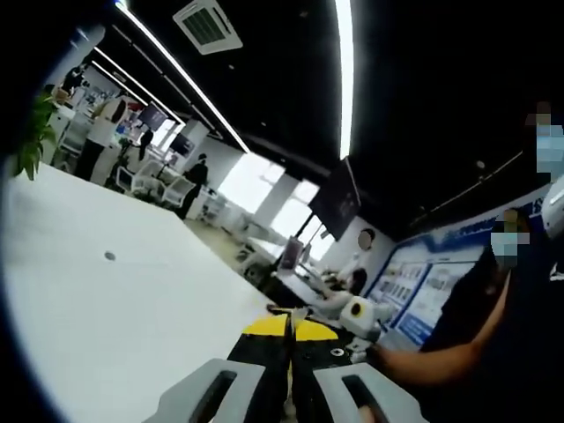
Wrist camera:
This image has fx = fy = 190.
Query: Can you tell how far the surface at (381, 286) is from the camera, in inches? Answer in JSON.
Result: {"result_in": 137.0}
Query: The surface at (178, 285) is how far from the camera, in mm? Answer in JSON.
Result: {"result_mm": 517}
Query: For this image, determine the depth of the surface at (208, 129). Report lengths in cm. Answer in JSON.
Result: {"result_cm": 529.5}
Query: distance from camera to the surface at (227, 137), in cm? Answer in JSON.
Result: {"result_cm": 545.8}
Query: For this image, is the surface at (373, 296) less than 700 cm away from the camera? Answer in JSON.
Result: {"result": true}
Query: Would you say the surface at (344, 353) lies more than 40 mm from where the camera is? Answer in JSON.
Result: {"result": true}
